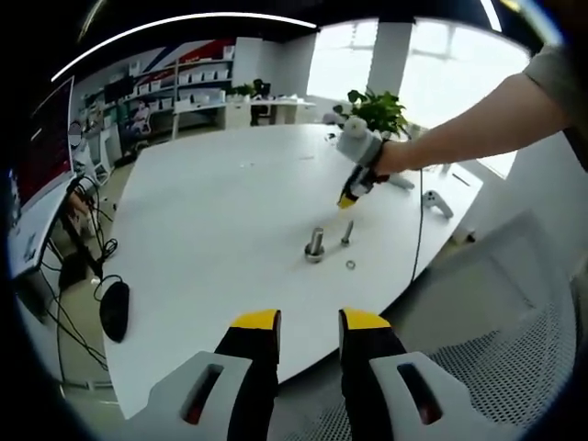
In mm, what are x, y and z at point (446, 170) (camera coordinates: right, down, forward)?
(958, -370, 1051)

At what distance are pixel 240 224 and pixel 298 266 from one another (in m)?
0.161

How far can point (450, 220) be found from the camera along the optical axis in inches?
21.77

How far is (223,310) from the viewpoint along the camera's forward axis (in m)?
0.254

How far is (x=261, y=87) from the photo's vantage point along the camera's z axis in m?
3.118

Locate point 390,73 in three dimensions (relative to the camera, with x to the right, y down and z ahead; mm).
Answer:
(1317, -2372, 2181)

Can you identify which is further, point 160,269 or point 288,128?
point 288,128

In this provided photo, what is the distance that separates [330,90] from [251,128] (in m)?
3.291

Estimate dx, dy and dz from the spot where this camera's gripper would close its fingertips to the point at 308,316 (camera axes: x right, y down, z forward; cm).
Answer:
(0.5, 8.8, 14.6)

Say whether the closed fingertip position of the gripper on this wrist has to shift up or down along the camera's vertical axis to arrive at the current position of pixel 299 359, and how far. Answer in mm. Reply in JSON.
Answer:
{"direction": "down", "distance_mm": 132}

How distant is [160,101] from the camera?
3246mm

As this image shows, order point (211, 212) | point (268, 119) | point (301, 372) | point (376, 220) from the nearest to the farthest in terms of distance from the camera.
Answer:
point (301, 372), point (211, 212), point (376, 220), point (268, 119)

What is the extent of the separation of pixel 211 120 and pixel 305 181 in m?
5.154

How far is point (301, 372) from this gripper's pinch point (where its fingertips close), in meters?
0.166

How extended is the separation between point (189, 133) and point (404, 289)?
476.2 centimetres

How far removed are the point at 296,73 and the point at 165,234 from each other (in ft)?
16.933

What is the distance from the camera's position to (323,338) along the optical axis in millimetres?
245

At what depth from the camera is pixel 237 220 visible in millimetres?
413

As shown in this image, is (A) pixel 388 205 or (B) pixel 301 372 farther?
(A) pixel 388 205

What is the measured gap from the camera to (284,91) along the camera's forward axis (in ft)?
14.368

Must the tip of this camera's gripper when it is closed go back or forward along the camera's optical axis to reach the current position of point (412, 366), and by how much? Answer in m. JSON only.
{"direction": "back", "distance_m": 0.075}

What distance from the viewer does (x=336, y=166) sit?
71.9 cm

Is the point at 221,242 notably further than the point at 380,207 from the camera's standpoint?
No

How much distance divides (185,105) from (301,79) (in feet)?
9.838

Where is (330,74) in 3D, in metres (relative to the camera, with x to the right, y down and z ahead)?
(0.497, -3.131, 3.186)

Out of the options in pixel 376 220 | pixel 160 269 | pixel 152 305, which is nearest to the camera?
pixel 152 305

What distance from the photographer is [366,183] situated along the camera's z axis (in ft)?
1.166
